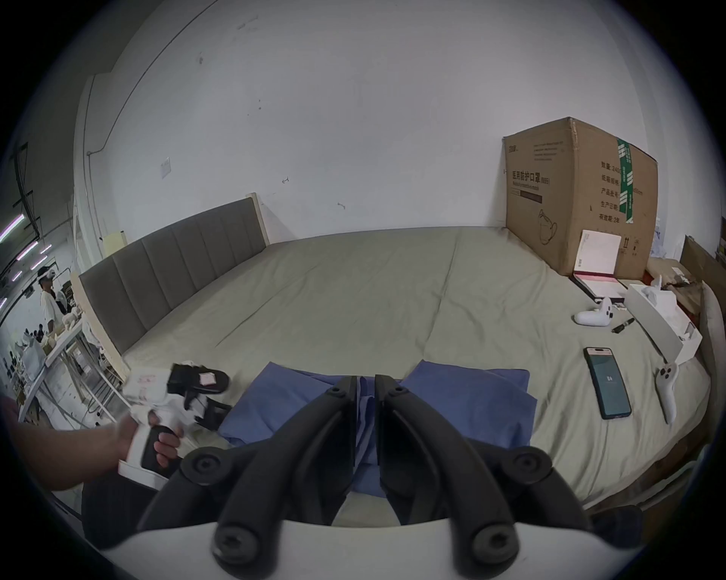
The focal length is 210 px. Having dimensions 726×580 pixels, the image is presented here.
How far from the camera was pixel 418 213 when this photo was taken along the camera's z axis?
110.1cm

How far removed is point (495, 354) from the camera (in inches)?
12.54

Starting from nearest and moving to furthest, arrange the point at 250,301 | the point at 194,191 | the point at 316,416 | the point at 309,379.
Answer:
the point at 316,416, the point at 309,379, the point at 250,301, the point at 194,191

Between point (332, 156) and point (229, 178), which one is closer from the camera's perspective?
point (332, 156)

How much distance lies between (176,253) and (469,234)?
54.05 inches

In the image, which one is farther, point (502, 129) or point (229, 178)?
point (229, 178)

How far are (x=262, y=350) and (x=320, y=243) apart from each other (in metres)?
0.799

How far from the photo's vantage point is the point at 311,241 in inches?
46.82

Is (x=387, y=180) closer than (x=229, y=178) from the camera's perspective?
Yes

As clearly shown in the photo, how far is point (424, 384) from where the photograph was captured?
0.963 feet

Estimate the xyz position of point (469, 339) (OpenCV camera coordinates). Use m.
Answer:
(0.200, 0.091, 0.363)

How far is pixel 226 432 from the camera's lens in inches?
8.99

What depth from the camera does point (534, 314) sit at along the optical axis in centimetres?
37.8

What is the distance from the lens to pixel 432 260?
0.696m

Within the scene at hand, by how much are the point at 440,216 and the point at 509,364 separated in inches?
37.96

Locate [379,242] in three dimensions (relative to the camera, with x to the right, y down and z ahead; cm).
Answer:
(7.6, -21.4, 95.1)

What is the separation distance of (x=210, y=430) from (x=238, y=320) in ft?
1.203

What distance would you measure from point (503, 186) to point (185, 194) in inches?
93.59

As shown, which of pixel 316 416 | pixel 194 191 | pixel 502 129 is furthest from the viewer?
pixel 194 191

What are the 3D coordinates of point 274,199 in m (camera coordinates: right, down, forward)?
(-0.576, -0.591, 1.242)

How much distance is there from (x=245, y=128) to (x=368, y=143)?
2.798ft

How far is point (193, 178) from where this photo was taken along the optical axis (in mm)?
1246

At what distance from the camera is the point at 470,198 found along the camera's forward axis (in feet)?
3.247
